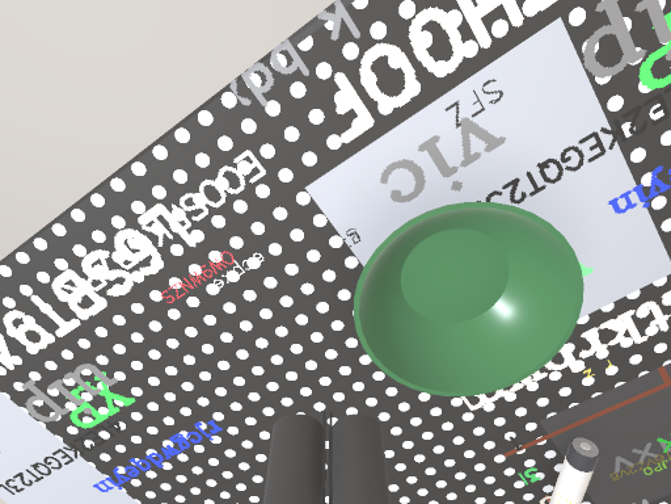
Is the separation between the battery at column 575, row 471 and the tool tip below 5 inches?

Nope.

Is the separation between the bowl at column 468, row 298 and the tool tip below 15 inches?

Yep.

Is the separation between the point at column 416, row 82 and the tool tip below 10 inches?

Yep.

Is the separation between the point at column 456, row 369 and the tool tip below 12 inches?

Yep.

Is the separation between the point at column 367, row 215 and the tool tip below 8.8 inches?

Yep.

